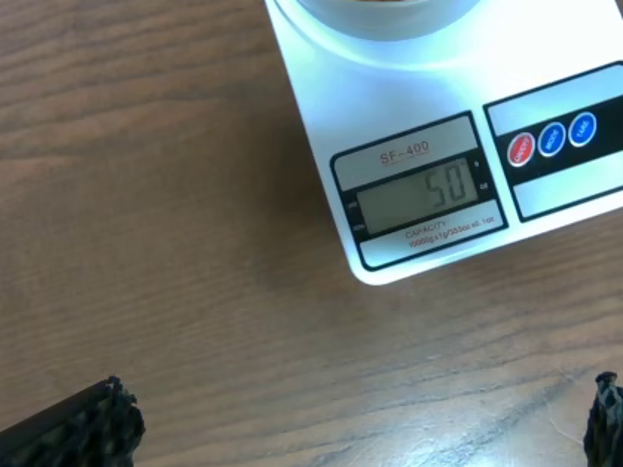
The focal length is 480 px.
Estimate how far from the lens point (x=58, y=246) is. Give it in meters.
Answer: 0.261
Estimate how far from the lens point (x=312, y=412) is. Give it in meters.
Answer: 0.226
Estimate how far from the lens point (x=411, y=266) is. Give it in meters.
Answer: 0.213
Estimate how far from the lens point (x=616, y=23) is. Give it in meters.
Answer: 0.203
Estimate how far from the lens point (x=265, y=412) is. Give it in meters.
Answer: 0.231
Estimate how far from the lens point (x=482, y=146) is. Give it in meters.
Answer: 0.210
